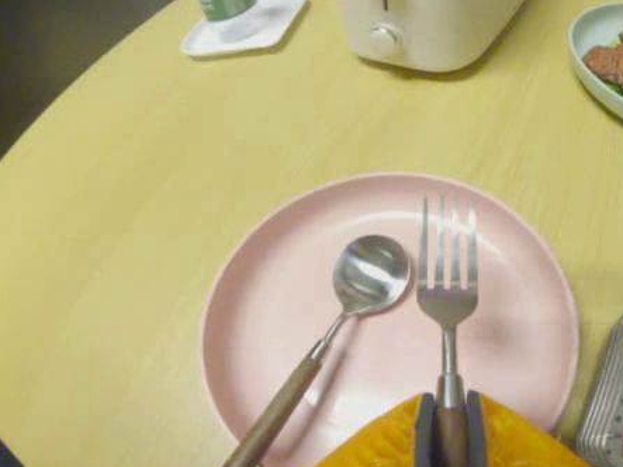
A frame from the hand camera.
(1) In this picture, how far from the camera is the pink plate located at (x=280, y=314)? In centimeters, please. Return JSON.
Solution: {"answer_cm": 27.9}
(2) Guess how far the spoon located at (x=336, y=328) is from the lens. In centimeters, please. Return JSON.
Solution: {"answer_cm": 25.7}
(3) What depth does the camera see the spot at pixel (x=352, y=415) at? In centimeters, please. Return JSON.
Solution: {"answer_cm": 23.5}
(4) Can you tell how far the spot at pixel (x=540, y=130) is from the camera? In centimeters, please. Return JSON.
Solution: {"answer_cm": 30.0}
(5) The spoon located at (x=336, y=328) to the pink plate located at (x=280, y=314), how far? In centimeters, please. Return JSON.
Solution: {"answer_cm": 4.0}
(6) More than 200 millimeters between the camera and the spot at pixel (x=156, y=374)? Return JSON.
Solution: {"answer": true}
